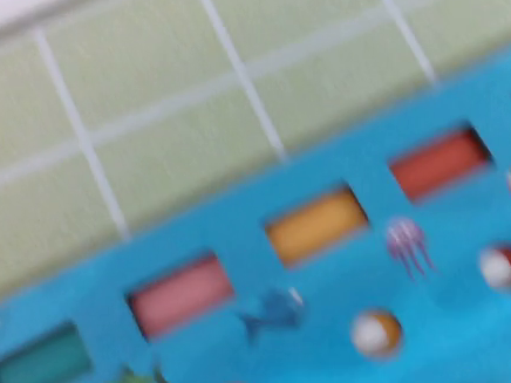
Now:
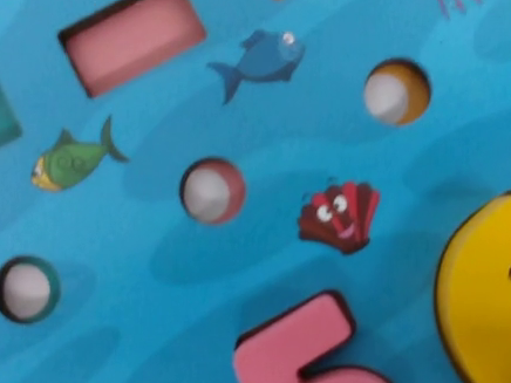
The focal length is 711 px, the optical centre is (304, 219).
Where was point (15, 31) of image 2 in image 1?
[94, 290]
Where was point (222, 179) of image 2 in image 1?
out of view
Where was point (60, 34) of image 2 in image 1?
[125, 292]
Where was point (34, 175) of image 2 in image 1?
out of view
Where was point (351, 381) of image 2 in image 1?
out of view
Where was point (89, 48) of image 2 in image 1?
[147, 303]
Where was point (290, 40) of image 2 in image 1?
[296, 297]
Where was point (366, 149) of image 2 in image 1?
[354, 378]
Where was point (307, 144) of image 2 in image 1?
[309, 374]
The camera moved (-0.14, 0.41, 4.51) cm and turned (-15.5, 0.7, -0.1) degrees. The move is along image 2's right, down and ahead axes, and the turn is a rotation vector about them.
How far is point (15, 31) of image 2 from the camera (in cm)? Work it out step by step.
In image 1: (94, 290)
Lens distortion: small
Corrected for the turn = (94, 290) rotated by (15.5, -0.7, 0.1) degrees = (82, 96)
Disparity in x = 82 - 15 = 67 px
Pixels from centre = 82 - 304 = -222 px
Depth = (focal length × move right - pixels from centre × move ahead) / disparity = (711 × (-0.14) - (-222) × 4.51) / 67 = (-99.54 - (-1001.22)) / 67 = 901.68 / 67 = 13.5 cm
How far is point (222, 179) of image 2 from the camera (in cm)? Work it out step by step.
In image 1: out of view, so can't triangulate
Estimated depth ≈ 13.6 cm
